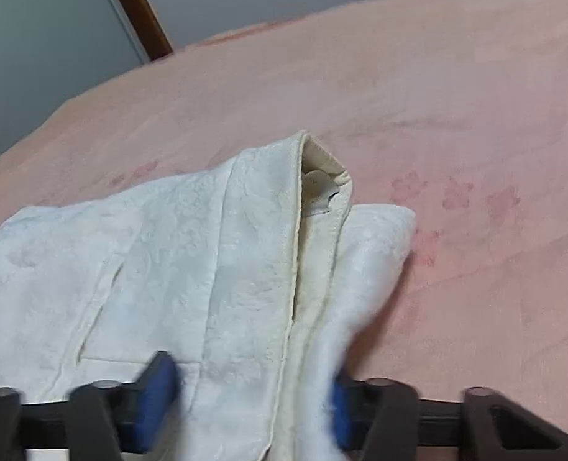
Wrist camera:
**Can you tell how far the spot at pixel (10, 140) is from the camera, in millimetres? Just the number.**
1171

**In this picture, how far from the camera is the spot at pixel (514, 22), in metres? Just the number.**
0.401

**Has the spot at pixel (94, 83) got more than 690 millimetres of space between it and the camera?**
yes

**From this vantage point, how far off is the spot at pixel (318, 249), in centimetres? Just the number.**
16.6

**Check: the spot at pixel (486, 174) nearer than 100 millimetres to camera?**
no

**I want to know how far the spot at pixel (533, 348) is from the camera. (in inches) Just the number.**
5.8

